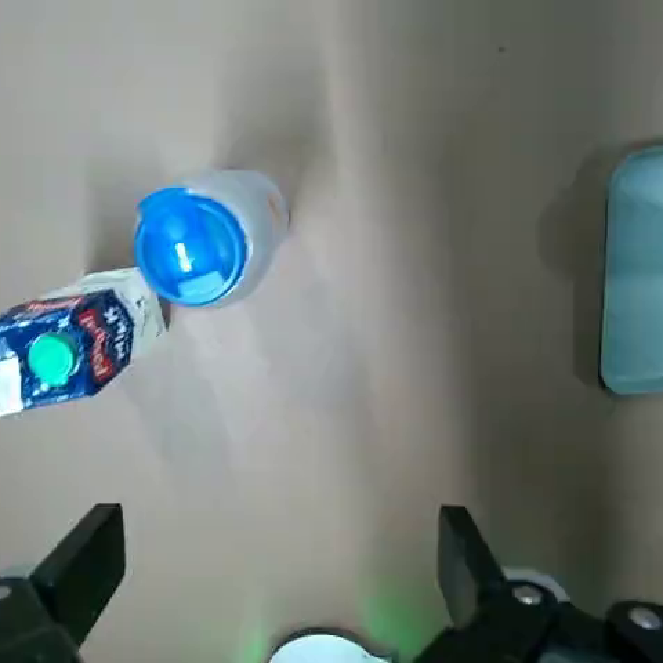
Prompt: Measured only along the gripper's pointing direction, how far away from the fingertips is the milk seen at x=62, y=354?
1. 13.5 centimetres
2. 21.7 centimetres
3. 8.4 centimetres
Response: 2. 21.7 centimetres

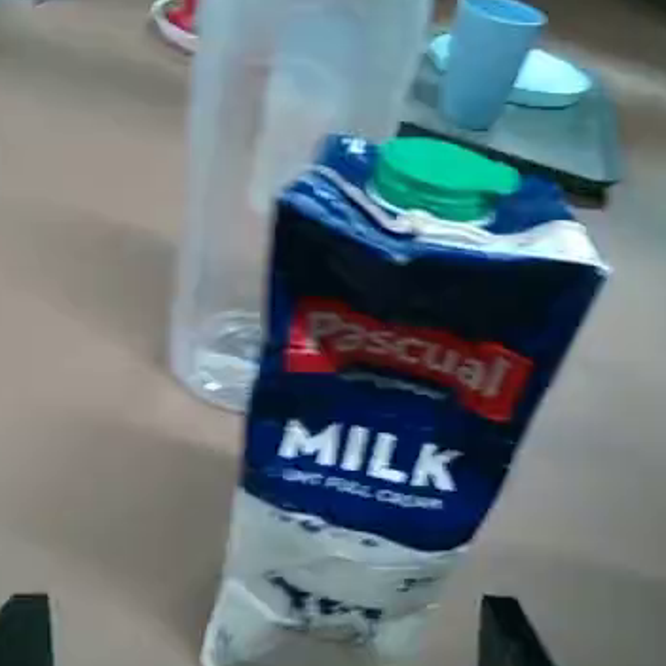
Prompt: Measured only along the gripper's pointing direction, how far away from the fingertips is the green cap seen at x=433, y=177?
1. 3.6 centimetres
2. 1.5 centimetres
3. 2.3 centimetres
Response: 1. 3.6 centimetres

